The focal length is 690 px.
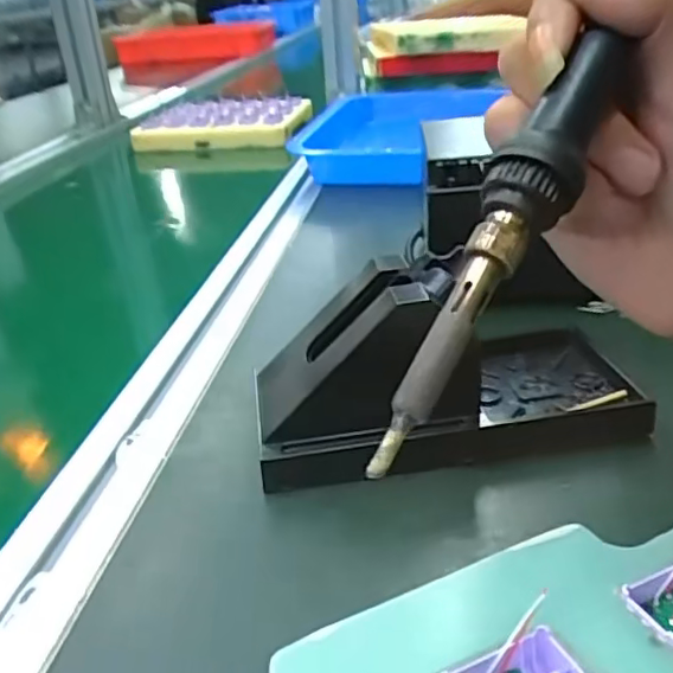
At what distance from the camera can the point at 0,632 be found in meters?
0.222

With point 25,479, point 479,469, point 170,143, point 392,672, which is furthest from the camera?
point 25,479

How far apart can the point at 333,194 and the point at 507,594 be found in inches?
18.76

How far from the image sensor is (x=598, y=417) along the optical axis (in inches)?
10.78

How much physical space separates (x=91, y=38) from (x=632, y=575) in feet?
2.976

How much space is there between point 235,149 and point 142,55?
1.064 m

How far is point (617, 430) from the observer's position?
27.5 cm

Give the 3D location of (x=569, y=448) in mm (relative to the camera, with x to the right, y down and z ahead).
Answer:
(93, 45, 274)

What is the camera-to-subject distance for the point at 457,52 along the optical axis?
84.5cm

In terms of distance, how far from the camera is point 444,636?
0.563 ft

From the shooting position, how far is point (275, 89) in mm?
2099

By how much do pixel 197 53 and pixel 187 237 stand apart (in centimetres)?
79.3

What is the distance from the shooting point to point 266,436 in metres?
0.270

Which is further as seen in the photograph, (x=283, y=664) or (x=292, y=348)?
(x=292, y=348)

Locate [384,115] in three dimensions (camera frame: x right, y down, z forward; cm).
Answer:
(5.7, -26.3, 81.8)

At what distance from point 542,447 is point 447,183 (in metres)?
0.153

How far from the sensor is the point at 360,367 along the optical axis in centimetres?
27.2

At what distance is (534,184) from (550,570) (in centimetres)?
10.5

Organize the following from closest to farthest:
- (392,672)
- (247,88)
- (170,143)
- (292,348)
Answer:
(392,672)
(292,348)
(170,143)
(247,88)

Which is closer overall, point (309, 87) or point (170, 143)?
point (170, 143)

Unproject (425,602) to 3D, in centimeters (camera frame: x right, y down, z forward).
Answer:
(2.3, 7.0, 18.0)

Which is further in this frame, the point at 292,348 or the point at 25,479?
the point at 25,479

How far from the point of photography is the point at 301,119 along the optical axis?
2.975 feet
